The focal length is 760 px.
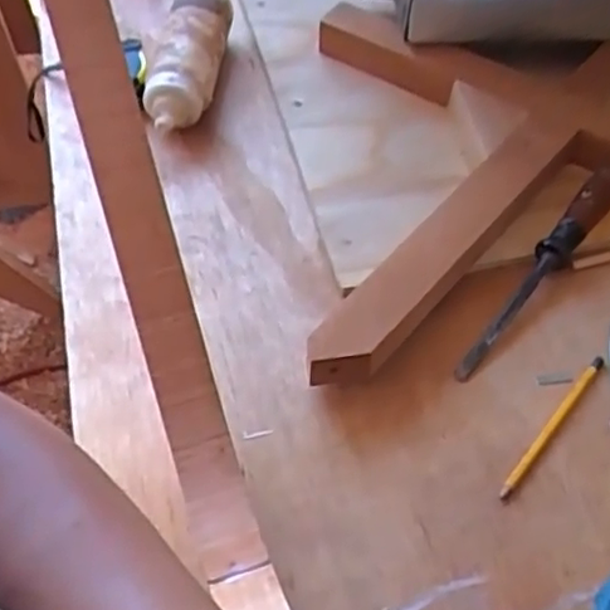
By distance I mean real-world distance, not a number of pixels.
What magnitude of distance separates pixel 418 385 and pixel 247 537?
0.630 ft

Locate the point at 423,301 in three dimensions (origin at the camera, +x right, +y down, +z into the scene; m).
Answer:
(0.097, -0.003, 0.619)

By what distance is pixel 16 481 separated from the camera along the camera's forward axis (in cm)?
29.1

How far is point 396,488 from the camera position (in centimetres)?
55.5

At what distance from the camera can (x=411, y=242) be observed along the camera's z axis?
615mm

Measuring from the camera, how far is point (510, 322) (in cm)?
62.4

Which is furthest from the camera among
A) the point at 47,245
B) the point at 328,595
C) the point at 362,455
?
the point at 47,245

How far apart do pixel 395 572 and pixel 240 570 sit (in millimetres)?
115

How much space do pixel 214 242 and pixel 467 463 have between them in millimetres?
295

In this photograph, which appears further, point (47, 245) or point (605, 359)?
point (47, 245)

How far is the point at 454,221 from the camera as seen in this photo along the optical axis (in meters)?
0.617

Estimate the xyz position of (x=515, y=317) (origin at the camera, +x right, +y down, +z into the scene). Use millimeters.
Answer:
(174, 10, 626)

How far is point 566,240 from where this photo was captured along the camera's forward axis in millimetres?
648

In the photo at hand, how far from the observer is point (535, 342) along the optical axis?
61.9 centimetres

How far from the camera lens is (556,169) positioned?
2.278ft

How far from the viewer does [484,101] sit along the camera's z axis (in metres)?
0.731

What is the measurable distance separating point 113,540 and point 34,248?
1.549 meters

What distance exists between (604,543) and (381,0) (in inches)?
23.05

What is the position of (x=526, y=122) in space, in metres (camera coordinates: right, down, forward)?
(0.206, -0.170, 0.706)

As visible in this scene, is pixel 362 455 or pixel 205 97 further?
pixel 205 97

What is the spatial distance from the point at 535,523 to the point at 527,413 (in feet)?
0.288

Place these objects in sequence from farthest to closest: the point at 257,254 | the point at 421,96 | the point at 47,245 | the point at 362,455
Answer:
1. the point at 47,245
2. the point at 421,96
3. the point at 257,254
4. the point at 362,455

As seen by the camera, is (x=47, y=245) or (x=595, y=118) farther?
(x=47, y=245)
